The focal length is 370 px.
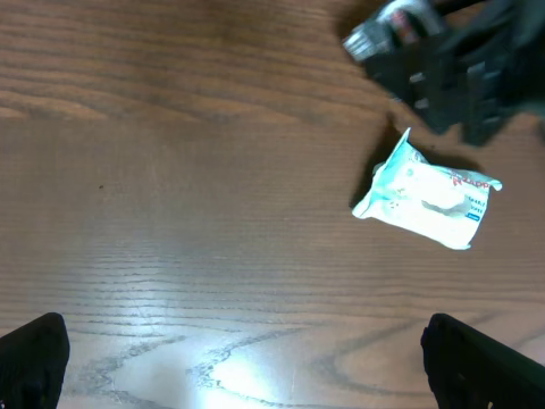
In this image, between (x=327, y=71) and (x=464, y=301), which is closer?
(x=327, y=71)

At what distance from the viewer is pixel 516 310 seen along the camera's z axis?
0.389 m

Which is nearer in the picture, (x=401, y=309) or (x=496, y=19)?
(x=496, y=19)

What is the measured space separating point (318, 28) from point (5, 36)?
25.3 cm

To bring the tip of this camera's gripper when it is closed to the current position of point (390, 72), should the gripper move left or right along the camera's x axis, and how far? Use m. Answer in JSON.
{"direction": "right", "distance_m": 0.095}

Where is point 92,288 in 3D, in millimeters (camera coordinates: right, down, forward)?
(-148, 69, 290)

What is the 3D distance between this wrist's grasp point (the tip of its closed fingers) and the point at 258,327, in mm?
243

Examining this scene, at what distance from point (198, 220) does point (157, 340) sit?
107mm

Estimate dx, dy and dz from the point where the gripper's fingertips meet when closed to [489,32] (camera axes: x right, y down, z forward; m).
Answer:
(0.129, -0.130, 0.120)

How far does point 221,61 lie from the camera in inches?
12.05

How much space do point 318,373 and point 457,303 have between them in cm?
15.2

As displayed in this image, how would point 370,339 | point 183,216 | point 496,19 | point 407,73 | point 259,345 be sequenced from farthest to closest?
point 370,339
point 259,345
point 183,216
point 407,73
point 496,19

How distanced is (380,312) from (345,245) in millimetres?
74

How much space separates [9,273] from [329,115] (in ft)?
0.972

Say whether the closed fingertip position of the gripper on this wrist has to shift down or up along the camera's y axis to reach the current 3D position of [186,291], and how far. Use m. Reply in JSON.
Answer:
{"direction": "down", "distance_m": 0.040}

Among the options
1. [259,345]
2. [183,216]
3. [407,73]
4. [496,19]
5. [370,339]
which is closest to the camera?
[496,19]

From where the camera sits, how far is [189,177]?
305 millimetres

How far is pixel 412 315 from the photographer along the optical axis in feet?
1.186

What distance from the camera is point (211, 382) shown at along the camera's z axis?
12.53 inches

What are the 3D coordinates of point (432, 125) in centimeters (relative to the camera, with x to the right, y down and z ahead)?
(11.2, -5.6, 26.9)

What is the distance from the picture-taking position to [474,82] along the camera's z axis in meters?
0.219

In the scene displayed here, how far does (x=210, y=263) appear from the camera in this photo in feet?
1.025

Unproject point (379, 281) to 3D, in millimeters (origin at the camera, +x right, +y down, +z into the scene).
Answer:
(99, 71, 351)

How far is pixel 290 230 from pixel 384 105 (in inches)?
5.60

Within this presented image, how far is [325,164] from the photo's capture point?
13.08 inches

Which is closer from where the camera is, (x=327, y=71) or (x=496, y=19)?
(x=496, y=19)

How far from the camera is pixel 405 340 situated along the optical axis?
1.185 feet
